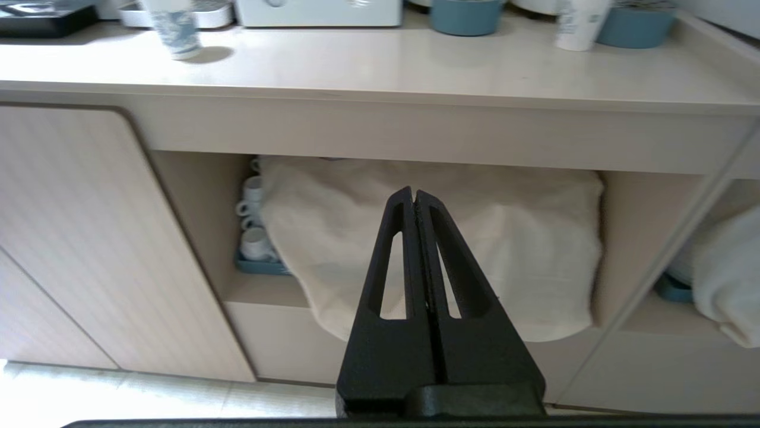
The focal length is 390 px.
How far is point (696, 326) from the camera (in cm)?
78.7
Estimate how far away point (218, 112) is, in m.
0.520
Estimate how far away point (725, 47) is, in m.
0.513
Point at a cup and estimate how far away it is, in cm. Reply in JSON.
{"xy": [579, 23], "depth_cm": 55.6}
